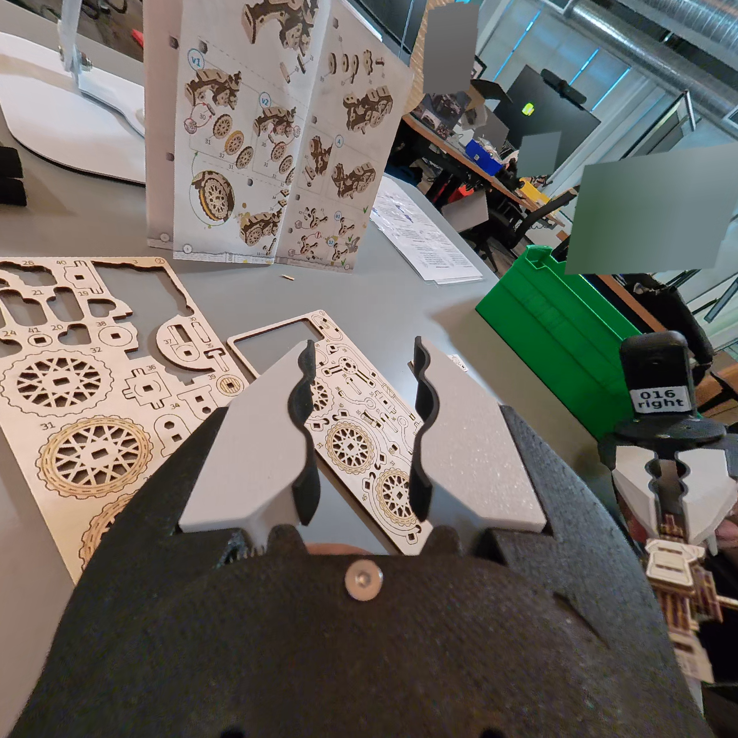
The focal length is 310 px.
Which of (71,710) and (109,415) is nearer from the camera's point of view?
(71,710)

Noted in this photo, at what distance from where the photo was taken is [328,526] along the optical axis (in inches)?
6.13

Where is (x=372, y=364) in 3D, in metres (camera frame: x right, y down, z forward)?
(0.003, -0.004, 0.250)

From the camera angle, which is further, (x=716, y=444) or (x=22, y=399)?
(x=716, y=444)

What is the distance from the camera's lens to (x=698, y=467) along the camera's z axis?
22.1cm

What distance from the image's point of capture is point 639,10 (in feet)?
12.229

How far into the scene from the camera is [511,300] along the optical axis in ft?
1.363

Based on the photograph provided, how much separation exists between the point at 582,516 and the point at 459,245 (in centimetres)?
63.6

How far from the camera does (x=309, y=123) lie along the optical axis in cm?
21.6

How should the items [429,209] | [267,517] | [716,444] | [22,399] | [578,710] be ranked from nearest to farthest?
[578,710], [267,517], [22,399], [716,444], [429,209]

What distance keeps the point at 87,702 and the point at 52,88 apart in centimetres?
37.7

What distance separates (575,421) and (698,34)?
19.107ft

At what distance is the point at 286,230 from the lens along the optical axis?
0.823 feet

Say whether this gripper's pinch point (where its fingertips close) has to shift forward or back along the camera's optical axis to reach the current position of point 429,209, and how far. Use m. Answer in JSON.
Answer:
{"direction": "forward", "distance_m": 0.502}

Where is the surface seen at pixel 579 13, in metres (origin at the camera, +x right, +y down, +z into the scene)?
(3.270, -5.532, 4.820)

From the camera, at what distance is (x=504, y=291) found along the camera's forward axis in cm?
41.8

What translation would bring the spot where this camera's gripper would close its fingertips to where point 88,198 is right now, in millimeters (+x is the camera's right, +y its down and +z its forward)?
(-176, -93, 42)

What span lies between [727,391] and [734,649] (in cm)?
226.5

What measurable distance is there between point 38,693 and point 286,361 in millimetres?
86

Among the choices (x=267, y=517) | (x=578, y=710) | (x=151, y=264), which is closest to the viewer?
(x=578, y=710)

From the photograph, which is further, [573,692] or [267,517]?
[267,517]

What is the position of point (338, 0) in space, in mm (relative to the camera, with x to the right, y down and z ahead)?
(-19, -224, 188)

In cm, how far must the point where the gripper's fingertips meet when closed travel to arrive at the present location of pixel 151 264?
14.4

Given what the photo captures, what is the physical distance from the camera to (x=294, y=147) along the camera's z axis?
0.212 m

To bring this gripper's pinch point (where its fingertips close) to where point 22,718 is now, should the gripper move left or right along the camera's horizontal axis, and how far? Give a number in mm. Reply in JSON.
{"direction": "left", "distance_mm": 45}

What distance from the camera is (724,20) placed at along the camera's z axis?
123.15 inches

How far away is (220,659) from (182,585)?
16mm
